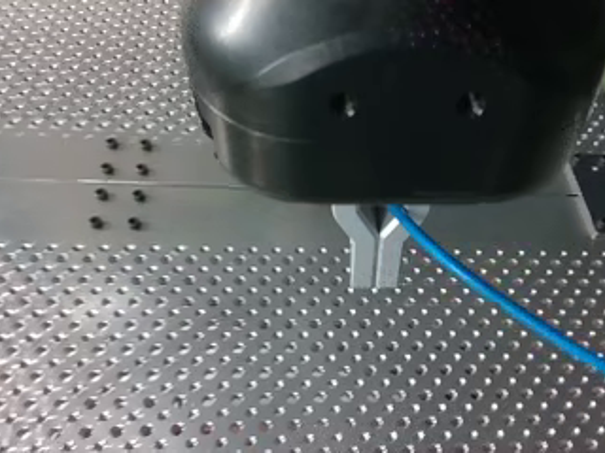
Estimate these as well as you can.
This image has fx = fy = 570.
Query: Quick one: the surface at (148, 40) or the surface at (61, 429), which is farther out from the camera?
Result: The surface at (148, 40)
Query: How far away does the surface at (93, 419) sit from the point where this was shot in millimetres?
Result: 400 mm
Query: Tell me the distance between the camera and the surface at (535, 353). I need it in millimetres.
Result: 450 mm
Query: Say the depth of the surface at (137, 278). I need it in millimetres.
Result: 468 mm
